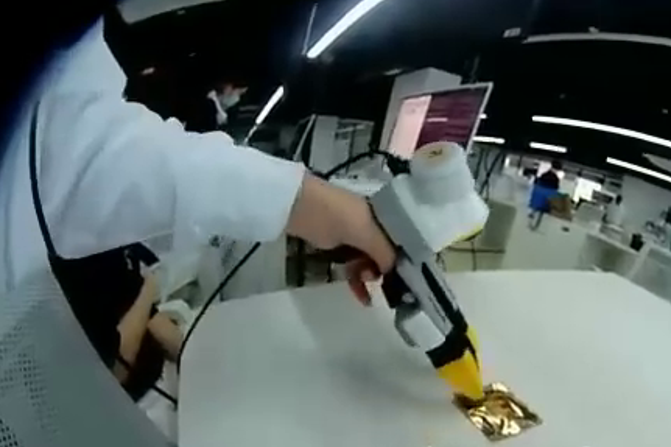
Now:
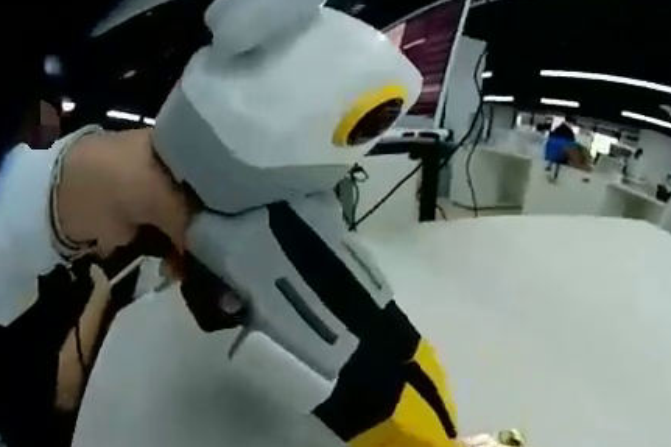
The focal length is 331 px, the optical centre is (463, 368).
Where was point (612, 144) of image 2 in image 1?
[595, 190]
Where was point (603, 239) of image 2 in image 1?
[572, 290]
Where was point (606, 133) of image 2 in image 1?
[590, 178]
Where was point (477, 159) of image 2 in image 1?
hidden
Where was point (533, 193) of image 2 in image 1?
[514, 239]
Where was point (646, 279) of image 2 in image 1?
[601, 323]
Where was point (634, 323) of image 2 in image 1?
[584, 352]
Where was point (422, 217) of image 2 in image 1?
hidden
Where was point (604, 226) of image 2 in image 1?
[575, 279]
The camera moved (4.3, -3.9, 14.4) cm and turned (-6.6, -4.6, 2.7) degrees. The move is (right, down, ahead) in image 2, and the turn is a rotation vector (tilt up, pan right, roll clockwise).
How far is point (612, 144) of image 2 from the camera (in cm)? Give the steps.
In image 1: (595, 190)
Lens distortion: too large to triangulate
Estimated depth: about 372.9 cm
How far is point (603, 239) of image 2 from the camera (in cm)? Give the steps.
In image 1: (572, 290)
Lens distortion: too large to triangulate
Estimated depth: about 51.4 cm
